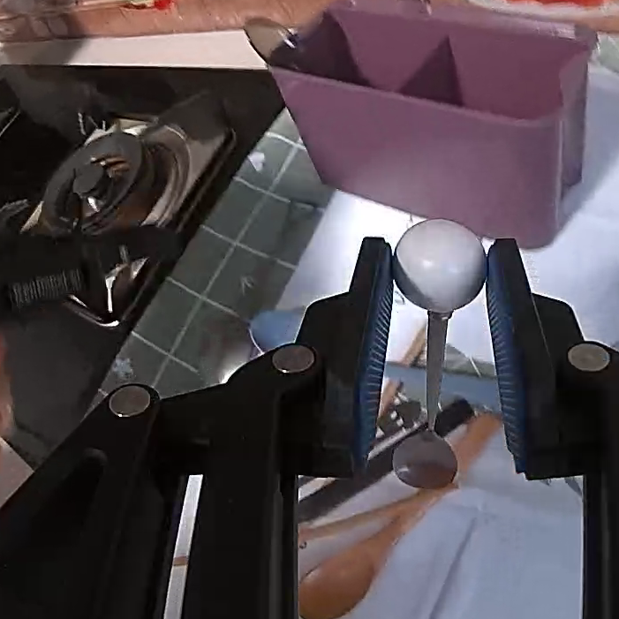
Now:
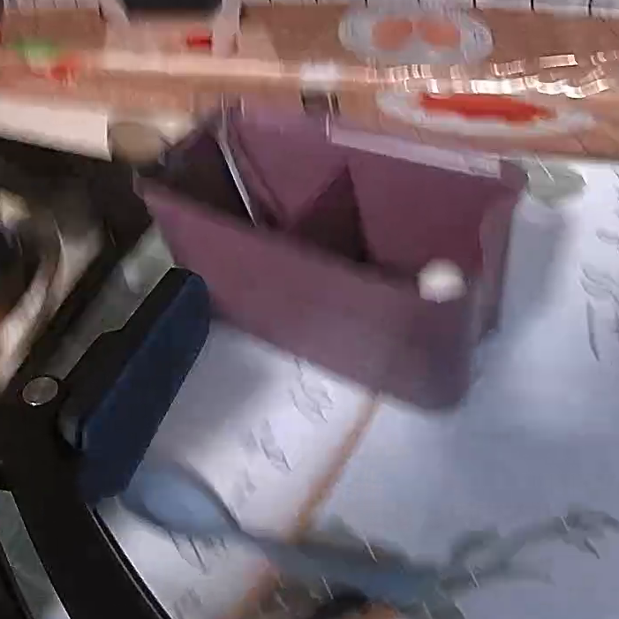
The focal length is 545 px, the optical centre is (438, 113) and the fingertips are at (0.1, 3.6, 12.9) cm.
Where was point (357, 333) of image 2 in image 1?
[463, 171]
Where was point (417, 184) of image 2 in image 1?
[505, 46]
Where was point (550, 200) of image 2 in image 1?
out of view
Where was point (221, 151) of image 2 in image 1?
[341, 29]
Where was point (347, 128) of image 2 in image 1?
[442, 8]
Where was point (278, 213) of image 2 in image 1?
[389, 81]
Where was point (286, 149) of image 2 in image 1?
[392, 28]
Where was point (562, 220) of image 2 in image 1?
out of view
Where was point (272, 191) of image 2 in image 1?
[382, 65]
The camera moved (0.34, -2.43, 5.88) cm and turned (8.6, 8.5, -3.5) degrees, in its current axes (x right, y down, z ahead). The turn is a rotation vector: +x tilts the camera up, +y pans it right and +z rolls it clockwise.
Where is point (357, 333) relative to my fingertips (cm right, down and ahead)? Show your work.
Match in image 1: (463, 171)
Lens distortion: too large to triangulate
Depth by eye ≈ 22.9 cm
Right of the camera ≈ -3.7 cm
Down from the camera ≈ 9.9 cm
Offset = (right, down, depth) − fingertips = (-3.7, 9.9, 22.9) − (0.1, 3.6, 12.9) = (-3.8, 6.3, 10.0) cm
Would the fingertips close on that exact spot? no
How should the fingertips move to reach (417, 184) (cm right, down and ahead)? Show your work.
Match in image 1: (505, 46)
Lens distortion: small
Without the rotation = (505, 46) rotated by (-8.6, -8.5, 3.5) degrees = (425, 130)
Parallax in y = 130 − 184 = -54 px
Pixels from centre = 130 − 113 = 17 px
Depth = (focal length × move down − pixels from centre × move ahead) / parallax = (545 × (-2.43) − 17 × 5.88) / (-54) = (-1324.35 − 99.96) / (-54) = -1424.31 / (-54) = 26.4 cm
Right of the camera = (x − centre x) × depth / focal length = (417 − 438) × 26.4 / 545 = -1.0 cm
Down from the camera = (y − centre y) × depth / focal length = (184 − 113) × 26.4 / 545 = 3.4 cm
Offset = (right, down, depth) − fingertips = (-1.0, 3.4, 26.4) − (0.1, 3.6, 12.9) = (-1.1, -0.2, 13.5) cm
Would the fingertips close on that exact spot? no
